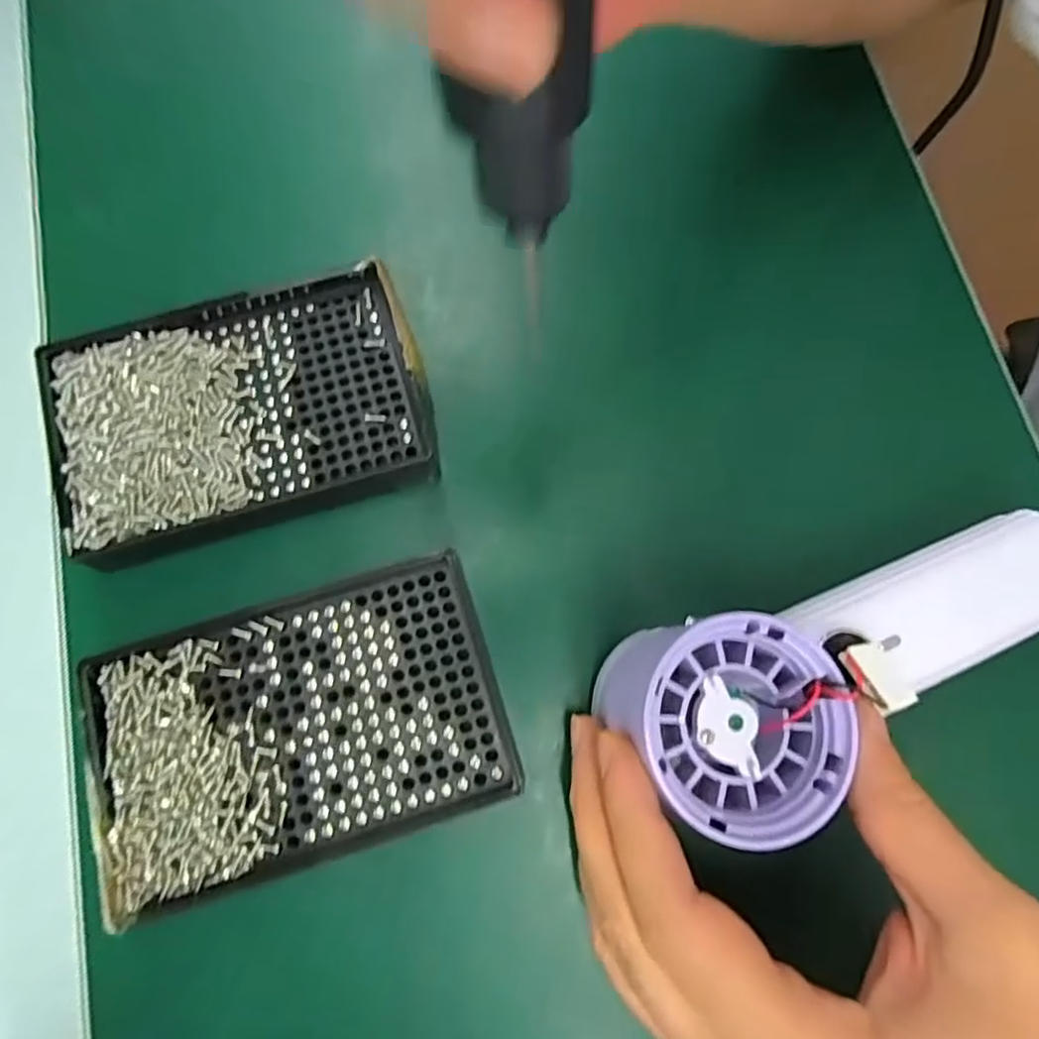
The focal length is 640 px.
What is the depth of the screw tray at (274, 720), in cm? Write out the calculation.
Edges: (88, 801), (494, 673)
Real size: about 14.7 cm
Apparent size = sqrt((494 - 88)^2 + (801 - 673)^2) = 426 px
Distance from the camera = focal length * real size / apparent size = 640 * 14.7 / 426 = 22.1 cm
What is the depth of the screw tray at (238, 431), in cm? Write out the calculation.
Edges: (50, 467), (423, 366)
Real size: about 14.9 cm
Apparent size = sqrt((423 - 50)^2 + (467 - 366)^2) = 386 px
Distance from the camera = focal length * real size / apparent size = 640 * 14.9 / 386 = 24.7 cm
